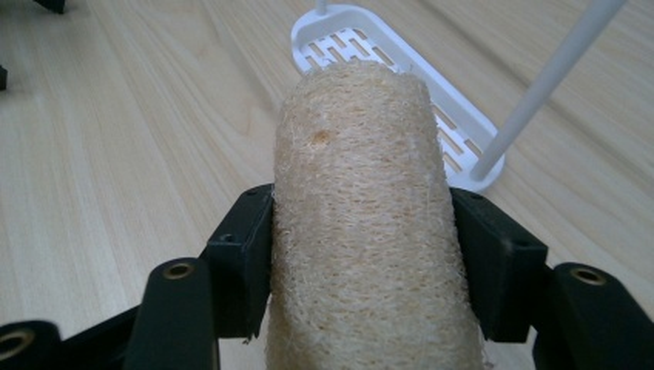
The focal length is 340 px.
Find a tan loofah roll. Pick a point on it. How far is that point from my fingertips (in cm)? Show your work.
Where the fingertips would meet: pixel (352, 210), depth ≈ 11.2 cm
Tan loofah roll: pixel (363, 208), depth ≈ 7.5 cm
Ahead = object depth - fingertip depth = 7.5 - 11.2 = -3.7 cm
Right of the fingertips ≈ -0.1 cm
Down from the fingertips ≈ -0.3 cm
Total distance = sqrt(ahead^2 + right^2 + down^2) = sqrt((-3.7)^2 + (-0.1)^2 + (-0.3)^2) = 3.7 cm
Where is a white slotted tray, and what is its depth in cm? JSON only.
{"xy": [454, 131], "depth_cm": 20.2}
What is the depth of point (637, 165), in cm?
19.5
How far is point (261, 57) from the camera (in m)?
0.234
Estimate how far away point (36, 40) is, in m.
0.244
